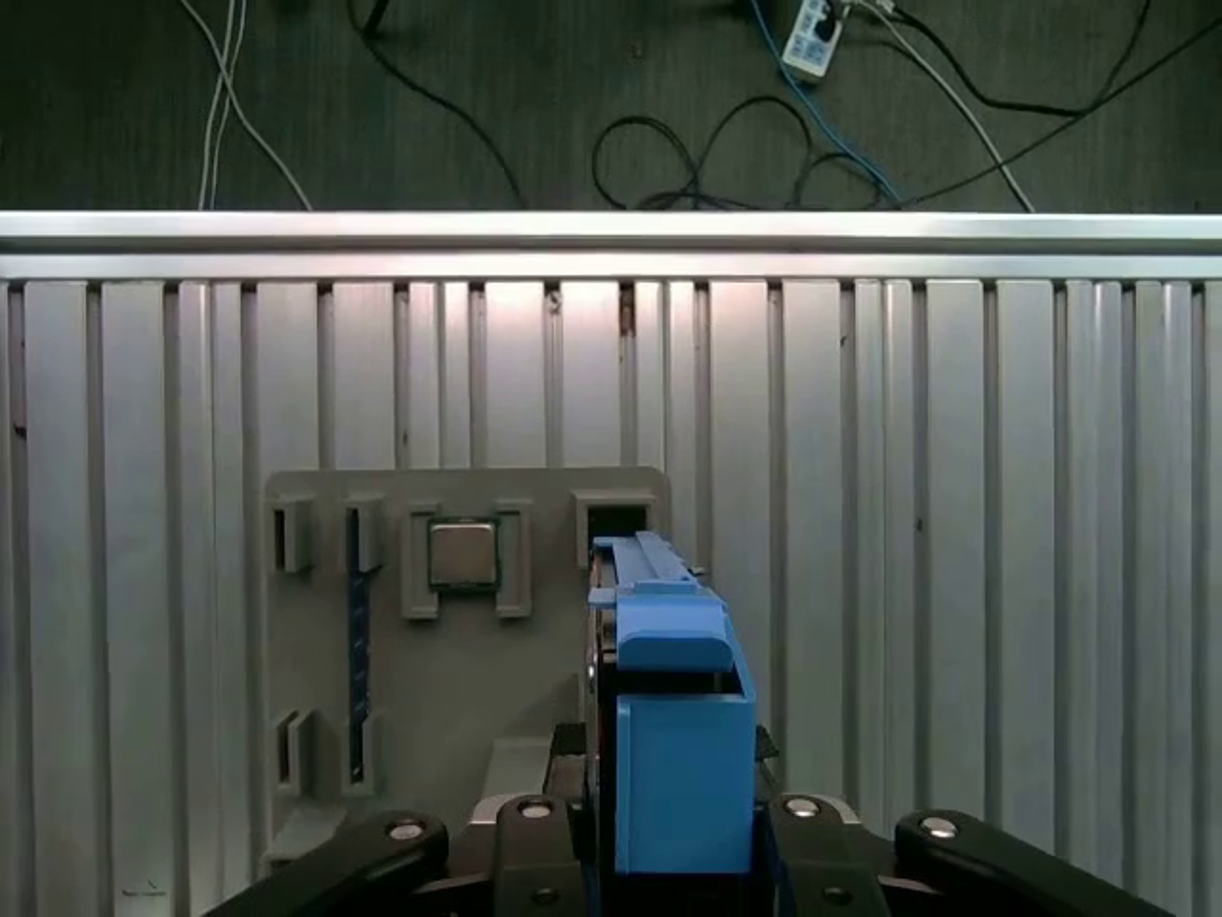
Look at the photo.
Q1. Determine the physical width of the small silver chip at (x=464, y=562). Use mm. No need to be exact.
A1. 35

